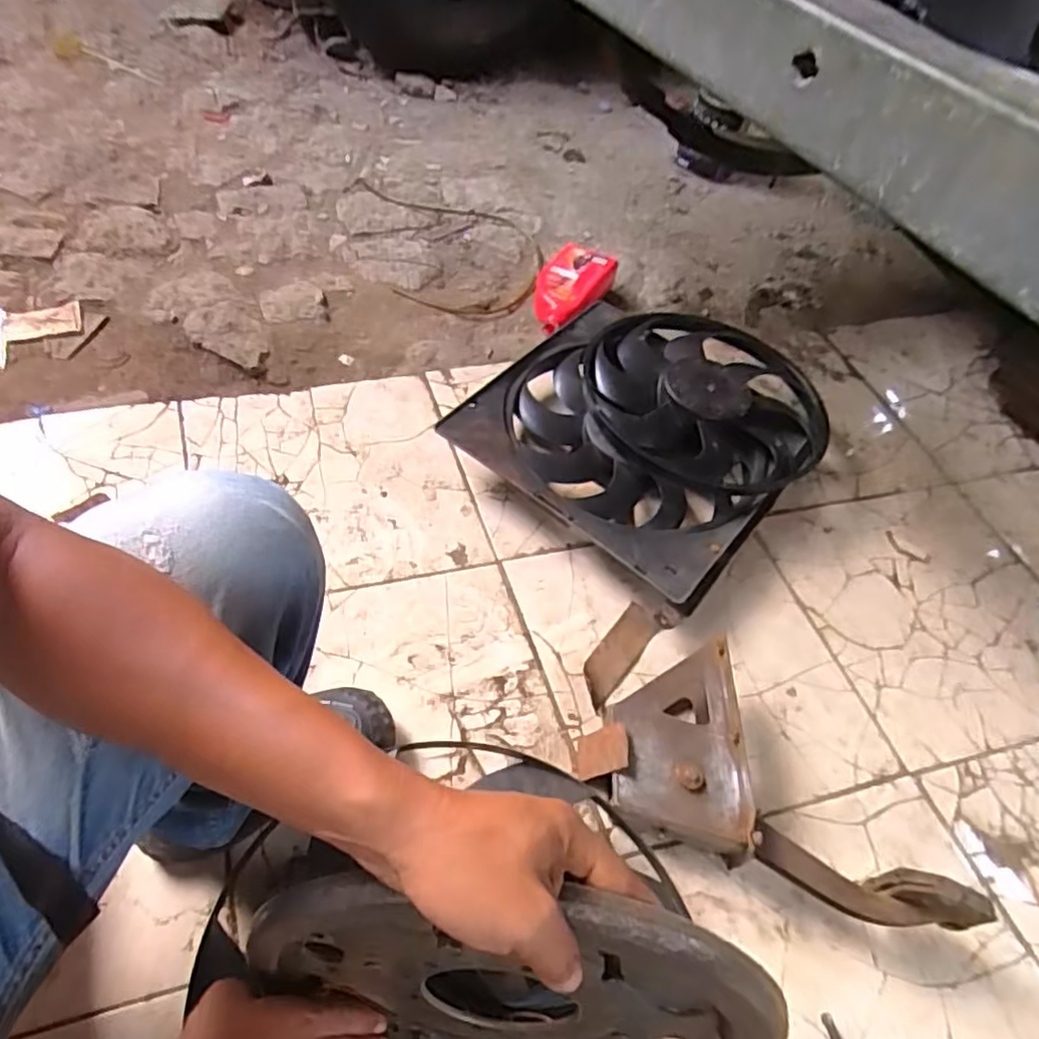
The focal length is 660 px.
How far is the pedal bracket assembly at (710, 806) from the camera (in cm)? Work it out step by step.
Edge pixels: (632, 603), (965, 931)
Physical size ≈ 55.0 cm
Size in the image = √((965 - 632)² + (931 - 603)²) = 467 px
Distance from the camera = focal length · physical size / size in the image = 660 · 55.0 / 467 = 77.7 cm
